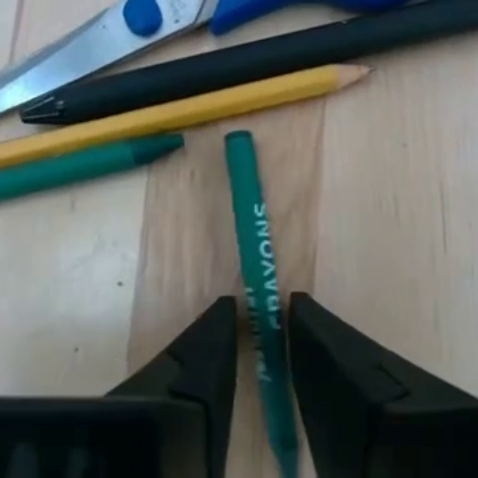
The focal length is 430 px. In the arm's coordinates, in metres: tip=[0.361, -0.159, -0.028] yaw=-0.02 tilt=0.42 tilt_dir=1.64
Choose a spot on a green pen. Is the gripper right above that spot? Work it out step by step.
Green pen: at (12, 186)
Going straight down, the gripper lands at: (266, 318)
Gap right in the image ~ -0.056 m
Gap up in the image ~ 0.030 m
Image right, in the arm's axes = (cos(yaw), sin(yaw)) = (cos(-0.02), sin(-0.02)) = (1.000, -0.020)
Image up, in the arm's axes = (-sin(yaw), cos(yaw)) = (0.020, 1.000)
Move = gap right * image right + gap up * image up = -0.056 * (1.000, -0.020) + 0.030 * (0.020, 1.000) = (-0.055, 0.031) m
Goal = tip + move = (0.361, -0.159) + (-0.055, 0.031) = (0.306, -0.128) m
Length of the move = sqrt((-0.055)**2 + 0.031**2) = 0.063 m
Lined up (within 0.02 m)? 0.063 >= 0.02, so no
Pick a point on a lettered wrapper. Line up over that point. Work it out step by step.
Lettered wrapper: at (259, 287)
Going straight down, the gripper lands at: (266, 318)
Gap right in the image ~ -0.002 m
Gap up in the image ~ 0.009 m
Image right, in the arm's axes = (cos(yaw), sin(yaw)) = (cos(-0.02), sin(-0.02)) = (1.000, -0.020)
Image up, in the arm's axes = (-sin(yaw), cos(yaw)) = (0.020, 1.000)
Move = gap right * image right + gap up * image up = -0.002 * (1.000, -0.020) + 0.009 * (0.020, 1.000) = (-0.002, 0.009) m
Goal = tip + move = (0.361, -0.159) + (-0.002, 0.009) = (0.359, -0.150) m
Length of the move = sqrt((-0.002)**2 + 0.009**2) = 0.009 m
Lined up already (within 0.02 m)? 0.009 < 0.02, so yes
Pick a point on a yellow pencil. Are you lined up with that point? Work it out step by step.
Yellow pencil: at (129, 120)
Going straight down, the gripper lands at: (266, 318)
Gap right in the image ~ -0.030 m
Gap up in the image ~ 0.044 m
Image right, in the arm's axes = (cos(yaw), sin(yaw)) = (cos(-0.02), sin(-0.02)) = (1.000, -0.020)
Image up, in the arm's axes = (-sin(yaw), cos(yaw)) = (0.020, 1.000)
Move = gap right * image right + gap up * image up = -0.030 * (1.000, -0.020) + 0.044 * (0.020, 1.000) = (-0.029, 0.045) m
Goal = tip + move = (0.361, -0.159) + (-0.029, 0.045) = (0.332, -0.114) m
Length of the move = sqrt((-0.029)**2 + 0.045**2) = 0.054 m
Lined up (within 0.02 m)? 0.054 >= 0.02, so no
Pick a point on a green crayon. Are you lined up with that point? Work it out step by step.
Green crayon: at (248, 239)
Going straight down, the gripper lands at: (266, 318)
Gap right in the image ~ -0.004 m
Gap up in the image ~ 0.019 m
Image right, in the arm's axes = (cos(yaw), sin(yaw)) = (cos(-0.02), sin(-0.02)) = (1.000, -0.020)
Image up, in the arm's axes = (-sin(yaw), cos(yaw)) = (0.020, 1.000)
Move = gap right * image right + gap up * image up = -0.004 * (1.000, -0.020) + 0.019 * (0.020, 1.000) = (-0.004, 0.019) m
Goal = tip + move = (0.361, -0.159) + (-0.004, 0.019) = (0.357, -0.140) m
Length of the move = sqrt((-0.004)**2 + 0.019**2) = 0.019 m
Lined up (within 0.02 m)? 0.019 < 0.02, so yes
